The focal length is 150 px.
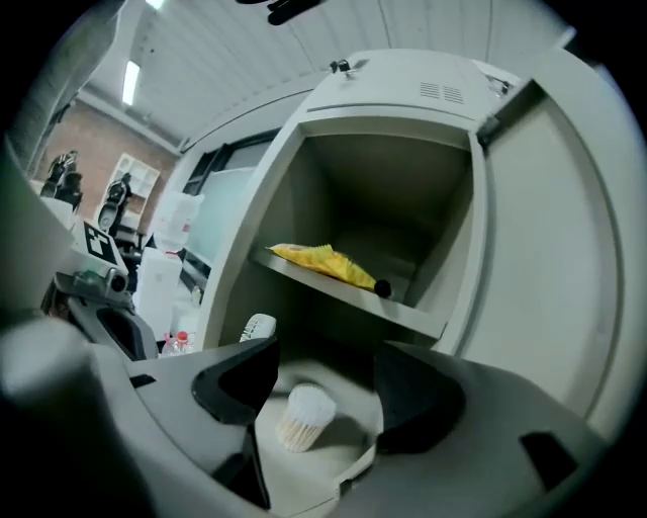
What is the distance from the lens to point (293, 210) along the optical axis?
30.8 centimetres

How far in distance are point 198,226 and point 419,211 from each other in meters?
2.508

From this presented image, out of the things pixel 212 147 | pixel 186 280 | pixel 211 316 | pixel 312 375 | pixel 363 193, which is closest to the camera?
pixel 211 316

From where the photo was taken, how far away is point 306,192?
0.325 m

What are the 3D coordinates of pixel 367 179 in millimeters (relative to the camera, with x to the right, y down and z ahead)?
(100, -190, 318)

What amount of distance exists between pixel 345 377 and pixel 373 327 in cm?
20.6

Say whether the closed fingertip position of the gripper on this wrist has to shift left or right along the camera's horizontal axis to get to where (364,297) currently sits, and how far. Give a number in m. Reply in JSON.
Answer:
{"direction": "right", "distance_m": 0.053}

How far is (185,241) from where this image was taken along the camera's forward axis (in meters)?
0.918

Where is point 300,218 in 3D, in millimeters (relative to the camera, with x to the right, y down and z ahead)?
(-52, -101, 338)

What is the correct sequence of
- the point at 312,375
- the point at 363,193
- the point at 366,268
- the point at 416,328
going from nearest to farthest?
the point at 416,328 → the point at 312,375 → the point at 363,193 → the point at 366,268

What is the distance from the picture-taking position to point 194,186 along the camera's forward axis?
214.2 cm

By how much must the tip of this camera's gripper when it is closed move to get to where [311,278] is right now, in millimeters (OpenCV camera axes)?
(-8, -32, 89)

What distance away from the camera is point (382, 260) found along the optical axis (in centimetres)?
50.6

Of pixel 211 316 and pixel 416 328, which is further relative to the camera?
pixel 211 316

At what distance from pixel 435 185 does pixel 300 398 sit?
0.401 meters

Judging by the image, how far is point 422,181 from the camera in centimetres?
24.7

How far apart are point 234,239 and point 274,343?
154 millimetres

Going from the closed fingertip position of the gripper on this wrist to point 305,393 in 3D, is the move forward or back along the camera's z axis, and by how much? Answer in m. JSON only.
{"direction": "forward", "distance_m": 0.041}

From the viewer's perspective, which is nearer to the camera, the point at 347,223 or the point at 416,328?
the point at 416,328

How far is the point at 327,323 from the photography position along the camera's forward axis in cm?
53.3

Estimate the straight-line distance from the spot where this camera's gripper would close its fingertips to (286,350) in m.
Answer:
0.310

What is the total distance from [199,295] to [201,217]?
46.06 inches

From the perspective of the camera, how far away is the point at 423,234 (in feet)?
1.483

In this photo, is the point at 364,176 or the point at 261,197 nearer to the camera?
the point at 261,197

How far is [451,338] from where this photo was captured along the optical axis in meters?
0.111

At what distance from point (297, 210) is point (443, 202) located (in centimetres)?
32.6

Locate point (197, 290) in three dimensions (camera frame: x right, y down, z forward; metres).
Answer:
(-1.367, 0.309, 1.368)
